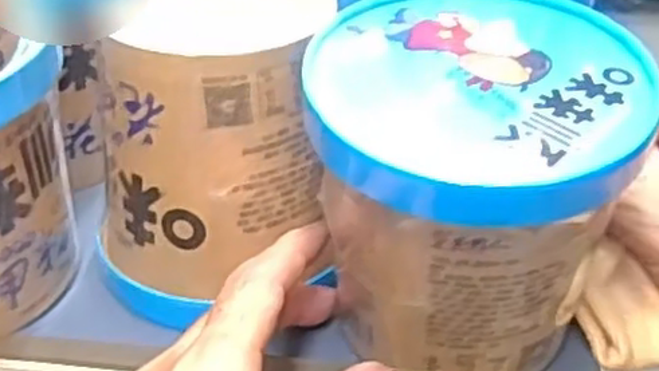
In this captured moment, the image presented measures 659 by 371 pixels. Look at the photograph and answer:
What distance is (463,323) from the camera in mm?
299

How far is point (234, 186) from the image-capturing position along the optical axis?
331 mm

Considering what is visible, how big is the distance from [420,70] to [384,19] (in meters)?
0.04

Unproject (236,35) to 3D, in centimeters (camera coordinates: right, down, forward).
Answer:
(-3.3, -5.4, 31.7)

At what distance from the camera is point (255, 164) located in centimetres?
32.9

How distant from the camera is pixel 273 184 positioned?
1.108 ft

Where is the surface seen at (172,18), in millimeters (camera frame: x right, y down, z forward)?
(-56, -60, 319)

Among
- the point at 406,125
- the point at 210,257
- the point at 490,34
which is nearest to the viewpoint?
the point at 406,125

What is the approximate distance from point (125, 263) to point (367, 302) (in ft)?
0.35

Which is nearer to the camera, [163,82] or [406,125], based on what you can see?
[406,125]

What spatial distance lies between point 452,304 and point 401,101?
0.07 meters

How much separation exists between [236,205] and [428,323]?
0.281 feet

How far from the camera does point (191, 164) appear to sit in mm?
328

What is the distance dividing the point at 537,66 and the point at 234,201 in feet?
0.40

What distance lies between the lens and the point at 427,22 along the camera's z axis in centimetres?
31.6

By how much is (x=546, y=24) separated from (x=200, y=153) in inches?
5.23

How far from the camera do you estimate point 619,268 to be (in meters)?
0.37

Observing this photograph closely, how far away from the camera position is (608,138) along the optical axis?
0.27 m

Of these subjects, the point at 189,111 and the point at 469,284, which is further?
the point at 189,111

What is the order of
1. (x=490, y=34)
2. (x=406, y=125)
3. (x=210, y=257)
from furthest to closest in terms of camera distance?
1. (x=210, y=257)
2. (x=490, y=34)
3. (x=406, y=125)

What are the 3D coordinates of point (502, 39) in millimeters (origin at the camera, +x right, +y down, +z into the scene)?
(60, -51, 308)

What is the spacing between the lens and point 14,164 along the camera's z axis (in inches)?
12.44

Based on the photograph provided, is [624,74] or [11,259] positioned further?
[11,259]
